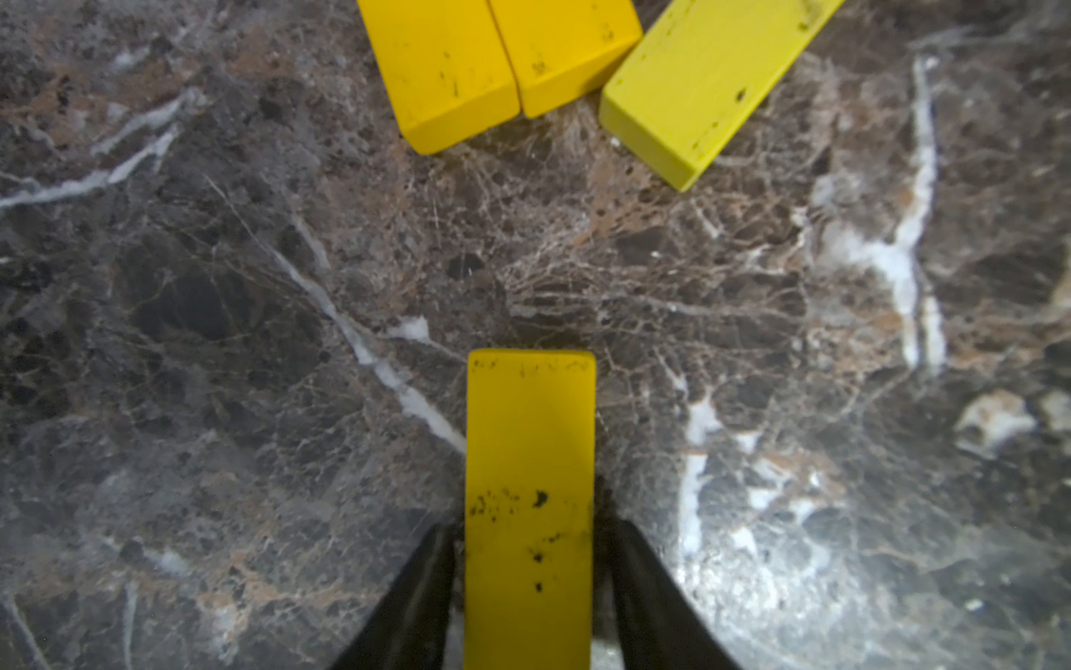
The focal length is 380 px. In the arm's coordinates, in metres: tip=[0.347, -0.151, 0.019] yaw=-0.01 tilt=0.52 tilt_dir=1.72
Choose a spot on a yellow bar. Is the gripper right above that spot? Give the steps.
Yellow bar: at (531, 434)
Going straight down, the gripper lands at: (526, 537)
Offset right in the picture: about 0.002 m
Offset up in the picture: about 0.027 m
Picture right, in the arm's axes = (cos(yaw), sin(yaw)) = (cos(-0.01), sin(-0.01)) = (1.000, -0.010)
Picture up, in the arm's axes = (-sin(yaw), cos(yaw)) = (0.010, 1.000)
Move = offset right * picture right + offset up * picture up = 0.002 * (1.000, -0.010) + 0.027 * (0.010, 1.000) = (0.002, 0.027) m
New position = tip + move = (0.347, -0.151) + (0.002, 0.027) = (0.349, -0.124) m
Length of the move = sqrt(0.002^2 + 0.027^2) = 0.027 m
Lined up (within 0.02 m)? 0.027 >= 0.02, so no
